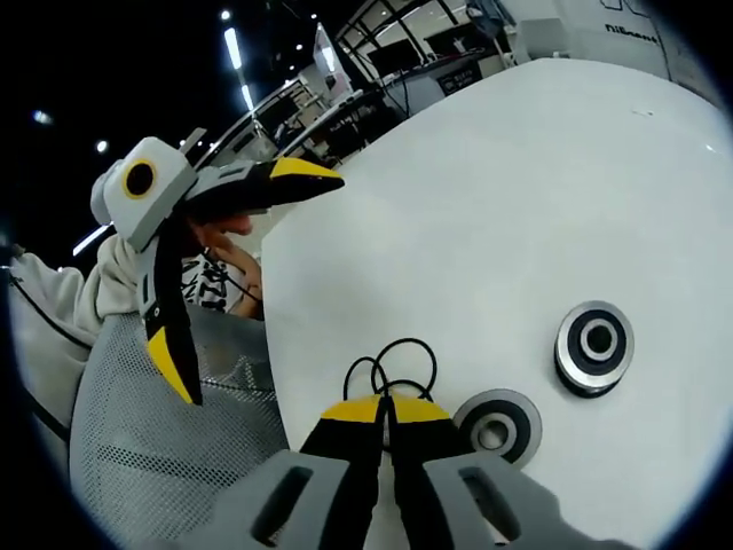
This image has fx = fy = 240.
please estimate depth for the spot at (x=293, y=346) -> approximately 0.203 metres
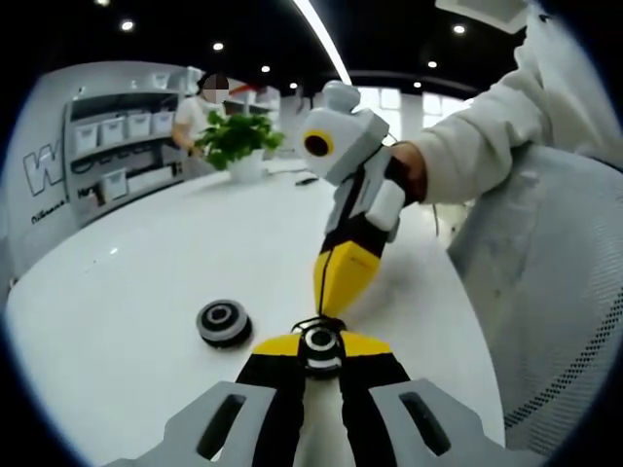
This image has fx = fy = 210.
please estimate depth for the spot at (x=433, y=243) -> approximately 0.274 metres
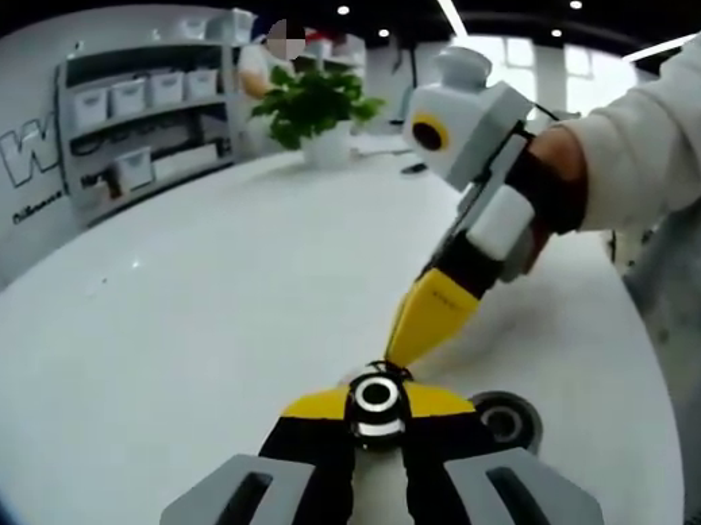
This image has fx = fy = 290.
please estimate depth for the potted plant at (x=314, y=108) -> approximately 0.658 metres
